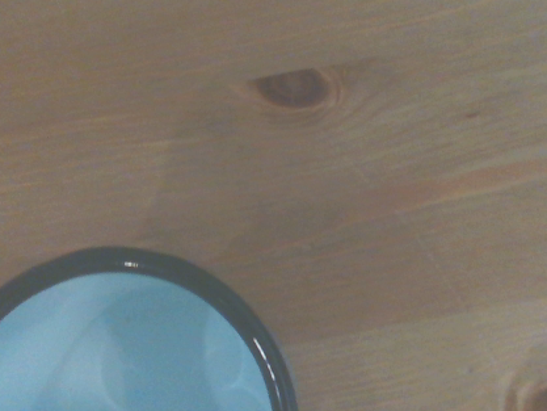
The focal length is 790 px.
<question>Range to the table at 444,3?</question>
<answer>approx. 28.0 centimeters</answer>
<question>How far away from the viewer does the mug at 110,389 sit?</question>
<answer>approx. 26.2 centimeters</answer>
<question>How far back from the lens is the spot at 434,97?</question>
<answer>approx. 27.6 centimeters</answer>
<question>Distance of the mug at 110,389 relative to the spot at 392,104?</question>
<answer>approx. 13.5 centimeters</answer>
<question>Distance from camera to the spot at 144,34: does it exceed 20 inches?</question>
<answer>no</answer>
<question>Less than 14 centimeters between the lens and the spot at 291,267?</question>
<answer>no</answer>
